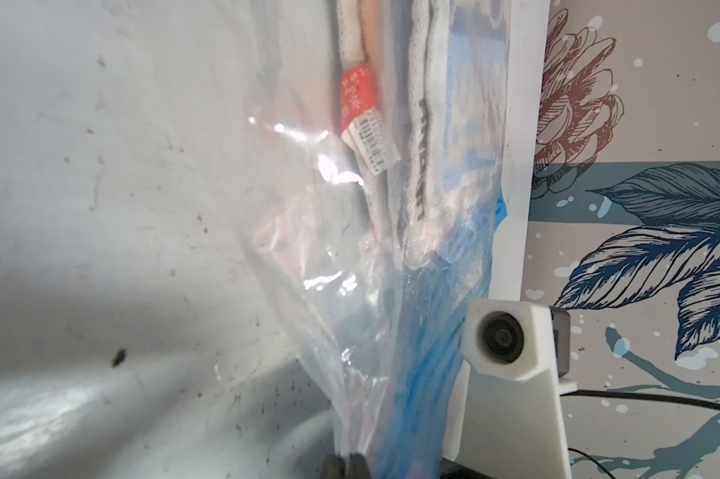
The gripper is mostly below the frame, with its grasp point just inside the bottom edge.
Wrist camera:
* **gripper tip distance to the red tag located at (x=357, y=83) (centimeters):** 11.5
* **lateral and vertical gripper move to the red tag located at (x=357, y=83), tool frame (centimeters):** 0.6 to the right / 7.6 up
